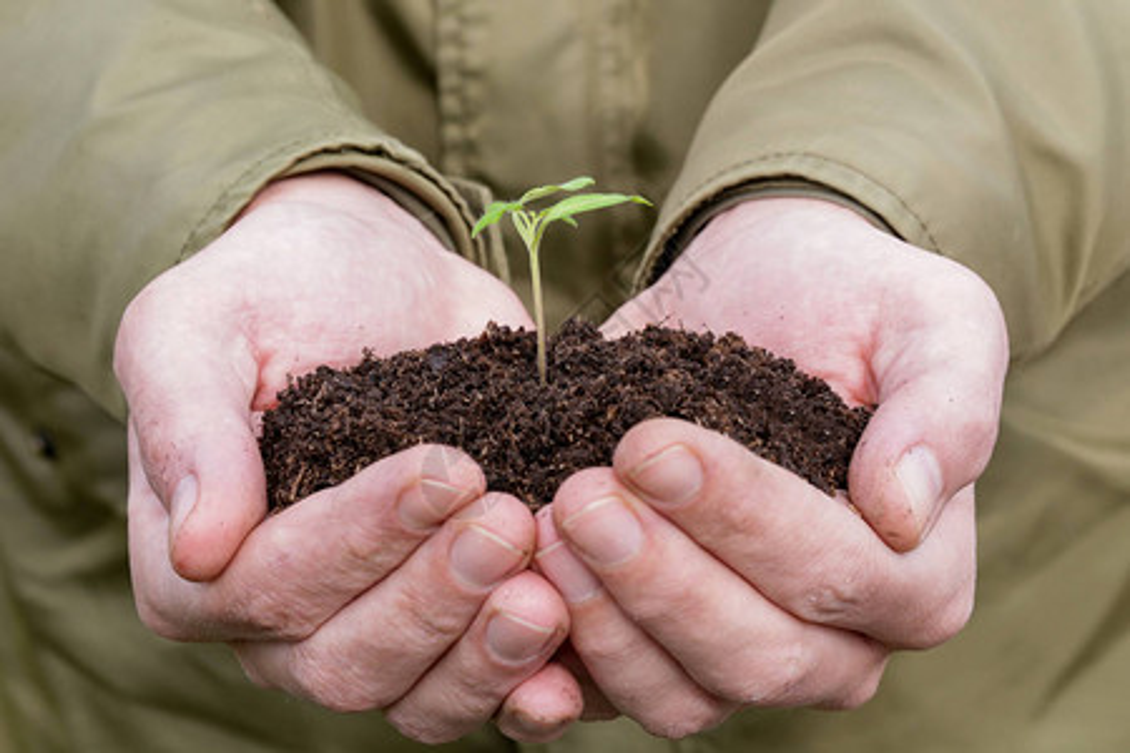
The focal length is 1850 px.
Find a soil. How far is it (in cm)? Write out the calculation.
Location: (553, 412)
Edge pixels: (267, 417), (865, 407)
Size in the image = sqrt((865 - 267)^2 + (417 - 407)^2) = 598 px
True size ≈ 13.6 cm
Distance from the camera = focal length * true size / size in the image = 1850 * 13.6 / 598 = 42.1 cm
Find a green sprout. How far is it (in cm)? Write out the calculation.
Location: (538, 227)
Edge pixels: (538, 375), (573, 179)
Size in the image = sqrt((573 - 538)^2 + (375 - 179)^2) = 199 px
True size ≈ 4.8 cm
Distance from the camera = focal length * true size / size in the image = 1850 * 4.8 / 199 = 44.6 cm
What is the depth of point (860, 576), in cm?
38.7
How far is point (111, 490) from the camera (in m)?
0.536
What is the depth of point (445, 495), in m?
0.365
